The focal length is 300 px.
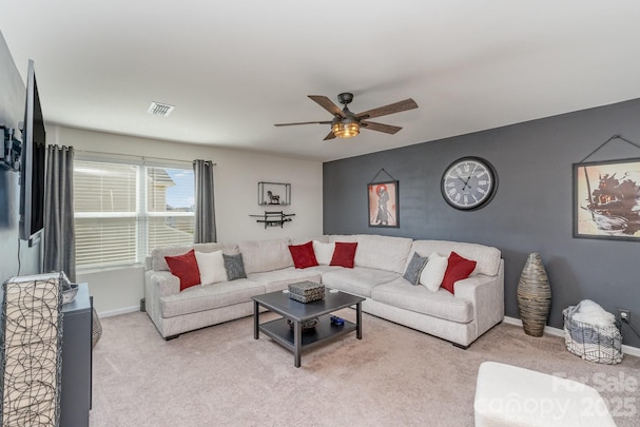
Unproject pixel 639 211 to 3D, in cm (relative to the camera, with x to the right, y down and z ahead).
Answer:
(301, -2, 280)

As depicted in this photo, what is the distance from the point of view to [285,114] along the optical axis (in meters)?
3.23

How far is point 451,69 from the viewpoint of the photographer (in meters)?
2.23

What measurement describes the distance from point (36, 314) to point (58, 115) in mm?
2742

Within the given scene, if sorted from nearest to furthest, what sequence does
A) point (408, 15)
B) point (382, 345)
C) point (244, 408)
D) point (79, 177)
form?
point (408, 15), point (244, 408), point (382, 345), point (79, 177)

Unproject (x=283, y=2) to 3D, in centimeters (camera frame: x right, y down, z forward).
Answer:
(-19, -108, 153)

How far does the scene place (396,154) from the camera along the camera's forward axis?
16.2 feet

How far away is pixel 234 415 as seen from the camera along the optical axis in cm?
204

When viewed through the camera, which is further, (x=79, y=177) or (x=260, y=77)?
(x=79, y=177)

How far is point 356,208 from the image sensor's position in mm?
5663

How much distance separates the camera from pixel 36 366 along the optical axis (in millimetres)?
1446

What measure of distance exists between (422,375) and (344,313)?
1.60 metres

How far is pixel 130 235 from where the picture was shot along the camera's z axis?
4.18 metres

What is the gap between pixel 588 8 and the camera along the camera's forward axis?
1553mm

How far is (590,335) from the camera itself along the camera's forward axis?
105 inches

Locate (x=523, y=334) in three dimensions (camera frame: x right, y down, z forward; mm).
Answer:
(2213, 1316, 3265)

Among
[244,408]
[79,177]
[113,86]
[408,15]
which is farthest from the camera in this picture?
[79,177]

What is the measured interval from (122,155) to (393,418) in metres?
4.29

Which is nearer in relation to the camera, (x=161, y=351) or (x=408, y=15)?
(x=408, y=15)

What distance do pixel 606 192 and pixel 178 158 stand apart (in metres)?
5.24

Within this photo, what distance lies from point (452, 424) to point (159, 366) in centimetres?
238

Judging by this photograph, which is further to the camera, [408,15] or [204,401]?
[204,401]

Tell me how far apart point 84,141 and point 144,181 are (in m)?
0.81
